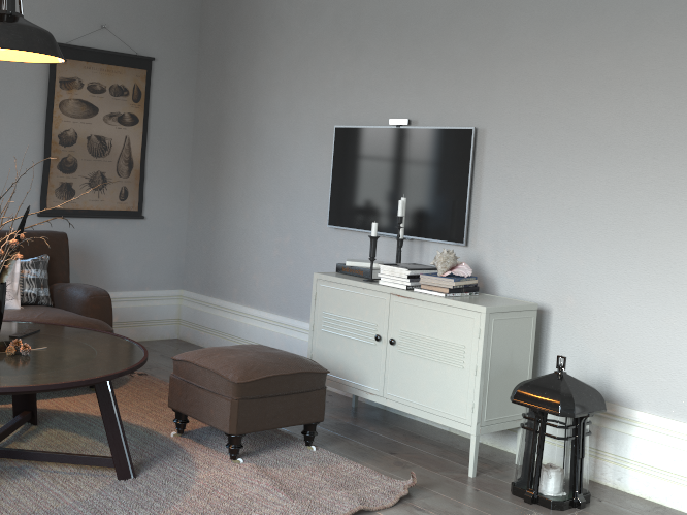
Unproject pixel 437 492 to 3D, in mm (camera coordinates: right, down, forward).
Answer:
(388, 972, 3865)

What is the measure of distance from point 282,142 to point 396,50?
1.11 metres

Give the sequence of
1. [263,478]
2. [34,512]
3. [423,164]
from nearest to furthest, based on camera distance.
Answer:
[34,512], [263,478], [423,164]

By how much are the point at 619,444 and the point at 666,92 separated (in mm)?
1537

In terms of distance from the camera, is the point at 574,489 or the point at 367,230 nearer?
the point at 574,489

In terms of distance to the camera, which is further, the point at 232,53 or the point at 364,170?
the point at 232,53

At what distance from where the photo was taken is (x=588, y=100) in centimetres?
423

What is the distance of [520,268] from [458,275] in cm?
38

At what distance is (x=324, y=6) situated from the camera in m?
5.56

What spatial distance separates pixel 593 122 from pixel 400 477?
1.81 metres

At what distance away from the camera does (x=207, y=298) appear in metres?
6.47

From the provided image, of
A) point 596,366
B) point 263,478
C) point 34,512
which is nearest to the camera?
point 34,512

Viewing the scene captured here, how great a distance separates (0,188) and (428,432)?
3.08m

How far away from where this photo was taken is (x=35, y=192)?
5862mm

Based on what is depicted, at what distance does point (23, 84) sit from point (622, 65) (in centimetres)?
367

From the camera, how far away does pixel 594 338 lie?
4.23m

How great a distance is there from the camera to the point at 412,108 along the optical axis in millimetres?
5033

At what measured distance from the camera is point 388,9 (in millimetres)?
5157

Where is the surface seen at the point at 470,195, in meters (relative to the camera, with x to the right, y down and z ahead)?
(0.65, -0.32, 4.74)

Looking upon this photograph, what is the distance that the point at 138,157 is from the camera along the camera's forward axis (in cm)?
631

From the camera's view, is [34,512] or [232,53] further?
[232,53]

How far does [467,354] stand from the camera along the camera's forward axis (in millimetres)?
4102

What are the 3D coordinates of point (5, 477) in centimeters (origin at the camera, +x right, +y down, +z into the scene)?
(-132, 86, 356)
